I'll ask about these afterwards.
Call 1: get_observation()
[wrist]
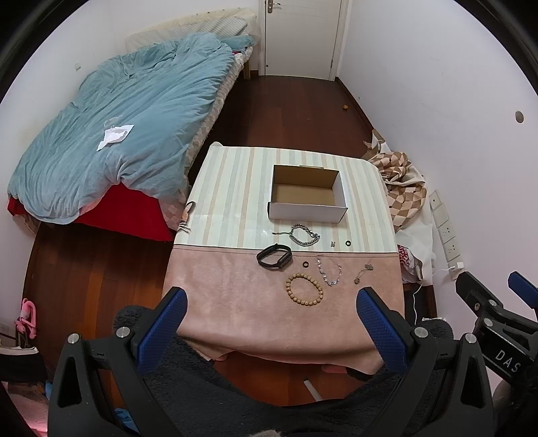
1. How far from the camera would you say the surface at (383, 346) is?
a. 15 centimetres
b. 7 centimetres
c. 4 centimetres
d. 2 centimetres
b.
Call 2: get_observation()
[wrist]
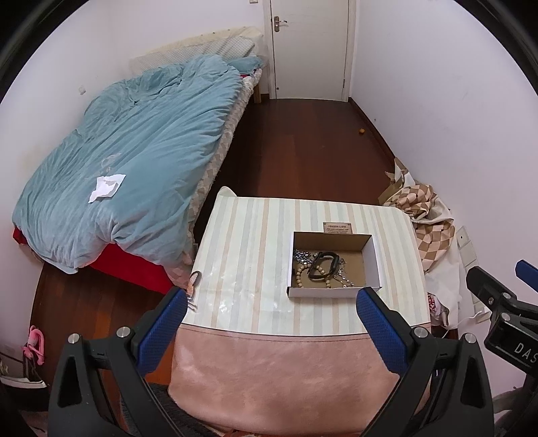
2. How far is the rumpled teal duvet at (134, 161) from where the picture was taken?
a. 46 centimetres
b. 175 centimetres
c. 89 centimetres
a.
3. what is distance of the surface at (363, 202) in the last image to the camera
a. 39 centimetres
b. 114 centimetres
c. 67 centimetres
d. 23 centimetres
b.
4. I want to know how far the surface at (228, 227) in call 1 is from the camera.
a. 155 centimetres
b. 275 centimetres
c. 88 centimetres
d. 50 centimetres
d.
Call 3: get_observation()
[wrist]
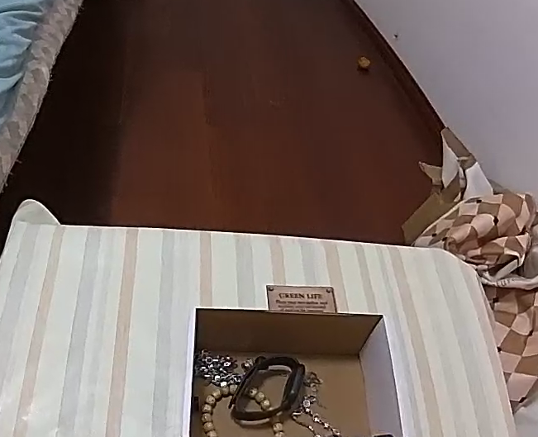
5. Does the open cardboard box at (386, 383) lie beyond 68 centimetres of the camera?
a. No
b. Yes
a.
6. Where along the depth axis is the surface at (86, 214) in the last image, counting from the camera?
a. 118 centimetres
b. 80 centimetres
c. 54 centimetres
a.
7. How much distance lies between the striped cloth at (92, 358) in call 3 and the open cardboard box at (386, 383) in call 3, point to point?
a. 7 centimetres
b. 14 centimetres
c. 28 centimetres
c.
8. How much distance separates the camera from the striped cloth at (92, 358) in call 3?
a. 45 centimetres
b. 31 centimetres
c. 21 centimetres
a.
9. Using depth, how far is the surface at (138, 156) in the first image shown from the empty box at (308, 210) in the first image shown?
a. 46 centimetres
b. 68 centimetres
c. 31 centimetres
a.
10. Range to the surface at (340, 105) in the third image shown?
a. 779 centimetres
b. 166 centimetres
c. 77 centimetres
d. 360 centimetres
b.
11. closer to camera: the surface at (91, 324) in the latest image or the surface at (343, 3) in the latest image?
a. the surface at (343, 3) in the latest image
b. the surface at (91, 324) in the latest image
b.
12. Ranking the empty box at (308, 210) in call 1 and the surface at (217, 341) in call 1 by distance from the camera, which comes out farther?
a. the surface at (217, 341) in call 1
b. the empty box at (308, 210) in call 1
b.
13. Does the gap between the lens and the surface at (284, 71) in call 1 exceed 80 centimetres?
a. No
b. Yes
b.
